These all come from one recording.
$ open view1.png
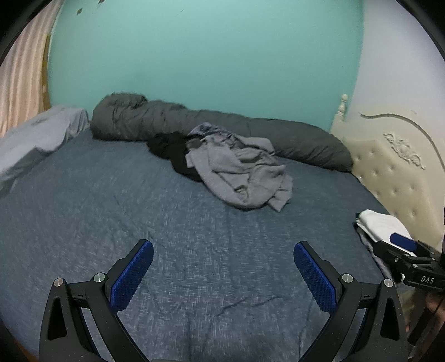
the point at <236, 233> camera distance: 18.8 inches.
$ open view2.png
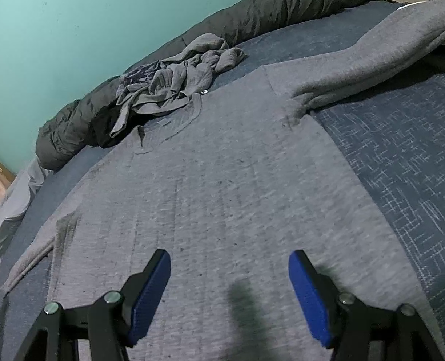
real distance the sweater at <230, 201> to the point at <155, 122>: 15.8 inches.
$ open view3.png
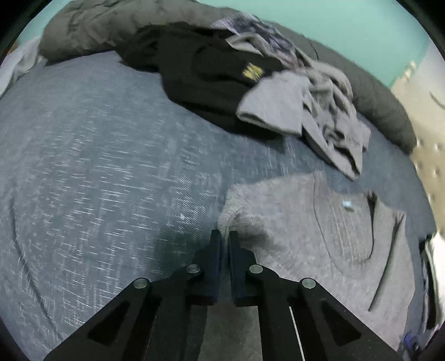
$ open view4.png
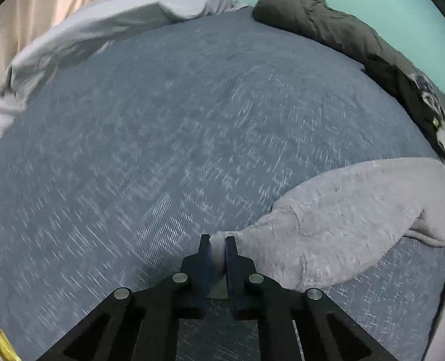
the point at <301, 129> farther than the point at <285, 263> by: 3.4 inches.
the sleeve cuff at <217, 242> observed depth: 4.3 inches.
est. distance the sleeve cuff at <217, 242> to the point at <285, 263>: 1.8 inches.
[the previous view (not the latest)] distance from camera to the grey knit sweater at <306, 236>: 6.1 inches.
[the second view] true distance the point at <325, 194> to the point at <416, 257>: 3.4 inches.
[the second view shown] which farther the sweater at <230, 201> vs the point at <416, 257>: The sweater at <230, 201>.
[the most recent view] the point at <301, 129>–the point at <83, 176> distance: 9.0 inches.
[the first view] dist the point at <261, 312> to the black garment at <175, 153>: 25.5 inches.
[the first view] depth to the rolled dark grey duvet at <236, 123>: 37.0 inches.
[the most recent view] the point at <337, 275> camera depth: 4.1 inches.
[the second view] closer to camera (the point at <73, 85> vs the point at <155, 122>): The point at <155, 122>.
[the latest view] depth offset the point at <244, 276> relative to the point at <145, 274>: -1.0 inches.
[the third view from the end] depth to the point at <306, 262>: 3.8 inches.
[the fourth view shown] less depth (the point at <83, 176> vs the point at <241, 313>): The point at <241, 313>.
